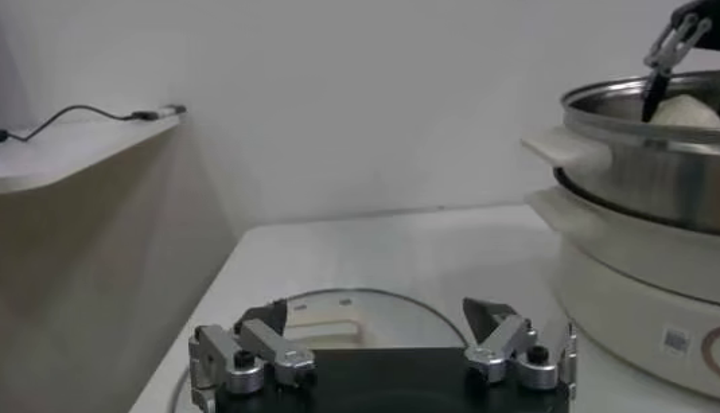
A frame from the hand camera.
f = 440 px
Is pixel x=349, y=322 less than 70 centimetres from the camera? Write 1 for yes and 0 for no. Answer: 1
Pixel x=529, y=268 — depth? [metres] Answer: 0.568 metres
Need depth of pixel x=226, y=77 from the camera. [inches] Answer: 27.9 inches
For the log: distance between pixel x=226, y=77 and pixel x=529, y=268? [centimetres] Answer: 53.7 centimetres
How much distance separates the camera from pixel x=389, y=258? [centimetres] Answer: 62.6 centimetres
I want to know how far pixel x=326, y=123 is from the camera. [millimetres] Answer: 727 millimetres
